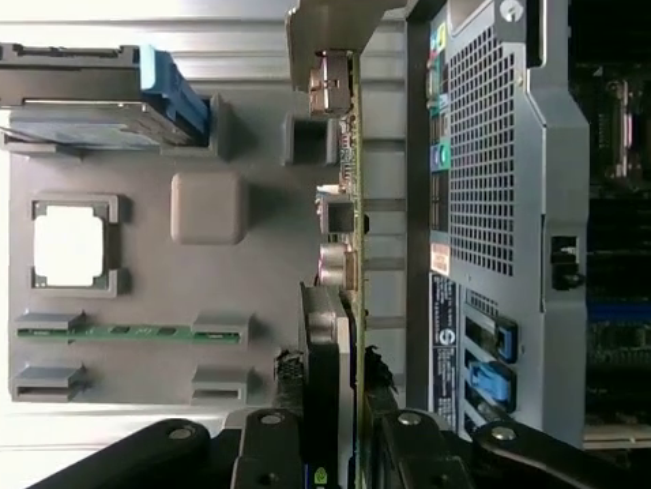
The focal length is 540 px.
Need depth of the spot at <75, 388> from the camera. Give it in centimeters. 34
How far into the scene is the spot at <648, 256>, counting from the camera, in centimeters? 36
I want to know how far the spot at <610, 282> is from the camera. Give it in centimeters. 36
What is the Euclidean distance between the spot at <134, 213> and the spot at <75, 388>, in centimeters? 12
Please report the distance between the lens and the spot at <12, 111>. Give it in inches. 8
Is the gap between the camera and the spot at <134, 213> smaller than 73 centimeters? yes
